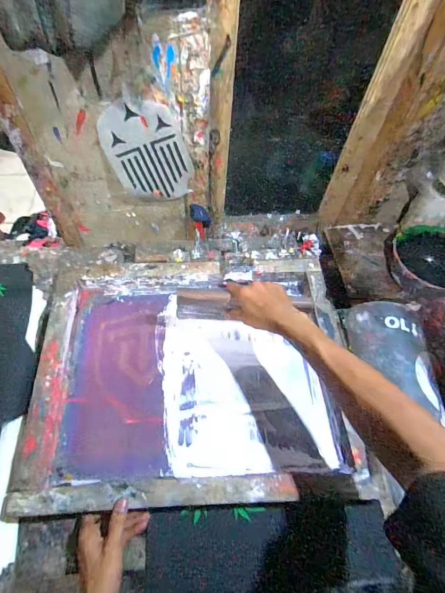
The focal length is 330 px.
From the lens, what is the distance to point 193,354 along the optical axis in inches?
25.42

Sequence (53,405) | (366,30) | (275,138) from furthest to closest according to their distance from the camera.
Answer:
(275,138), (366,30), (53,405)

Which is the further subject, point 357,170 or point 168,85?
point 357,170

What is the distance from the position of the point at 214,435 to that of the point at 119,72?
645 mm

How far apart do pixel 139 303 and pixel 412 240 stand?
2.139 ft

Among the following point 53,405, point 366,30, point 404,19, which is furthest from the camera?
point 366,30

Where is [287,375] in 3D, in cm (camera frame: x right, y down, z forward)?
(12.7, 15.8, 64.3)

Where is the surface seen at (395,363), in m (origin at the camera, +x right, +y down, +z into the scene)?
(0.284, 0.114, 0.551)

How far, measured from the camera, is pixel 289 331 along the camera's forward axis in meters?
0.490

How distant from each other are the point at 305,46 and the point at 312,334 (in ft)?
2.348

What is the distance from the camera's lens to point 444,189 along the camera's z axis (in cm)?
72.7

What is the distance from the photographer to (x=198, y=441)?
556 millimetres

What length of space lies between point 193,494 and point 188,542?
0.092m

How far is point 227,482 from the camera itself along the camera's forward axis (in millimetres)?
492

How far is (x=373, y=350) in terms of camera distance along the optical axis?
584mm

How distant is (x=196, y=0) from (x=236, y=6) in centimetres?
11.4

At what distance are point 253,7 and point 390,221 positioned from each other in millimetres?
590

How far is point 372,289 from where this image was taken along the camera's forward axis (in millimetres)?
770

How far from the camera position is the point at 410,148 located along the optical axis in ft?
2.438

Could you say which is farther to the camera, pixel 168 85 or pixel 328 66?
pixel 328 66

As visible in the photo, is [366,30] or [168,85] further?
[366,30]

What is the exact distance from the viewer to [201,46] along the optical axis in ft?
1.794

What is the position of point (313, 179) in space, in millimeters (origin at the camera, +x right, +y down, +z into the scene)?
(251, -322, 940)
